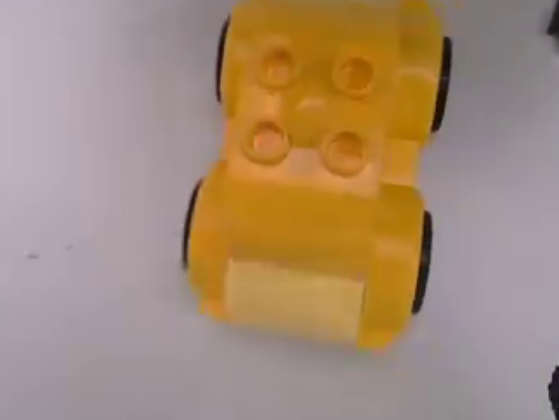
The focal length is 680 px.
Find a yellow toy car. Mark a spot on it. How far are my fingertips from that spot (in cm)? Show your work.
Where the fingertips would meet: pixel (223, 372), depth ≈ 9.5 cm
Yellow toy car: pixel (301, 242), depth ≈ 15.1 cm
Ahead = object depth - fingertip depth = 15.1 - 9.5 = 5.6 cm
Right of the fingertips ≈ 1.8 cm
Down from the fingertips ≈ -0.9 cm
Distance = √(ahead² + right² + down²) = √(5.6² + 1.8² + (-0.9)²) = 6.0 cm
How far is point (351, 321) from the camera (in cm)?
15.4
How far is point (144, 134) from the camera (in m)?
0.209
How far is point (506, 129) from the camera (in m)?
0.191
